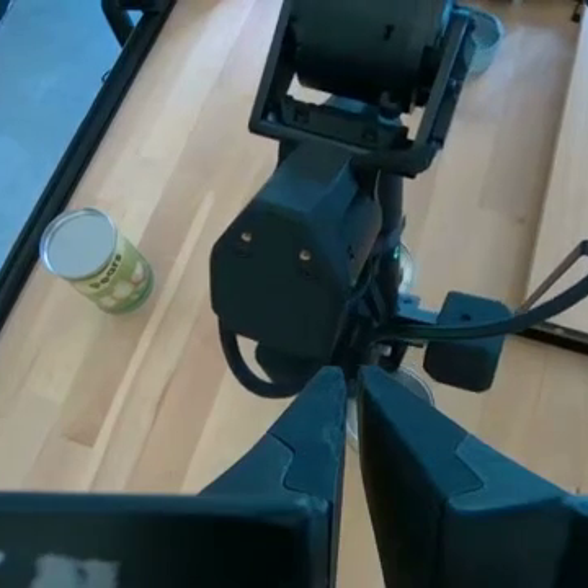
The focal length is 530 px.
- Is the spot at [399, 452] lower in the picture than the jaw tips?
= yes
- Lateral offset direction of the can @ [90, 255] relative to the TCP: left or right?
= left
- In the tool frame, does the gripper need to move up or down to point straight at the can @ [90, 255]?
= down
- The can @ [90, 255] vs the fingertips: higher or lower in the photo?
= higher
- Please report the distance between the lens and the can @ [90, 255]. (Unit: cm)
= 45.3
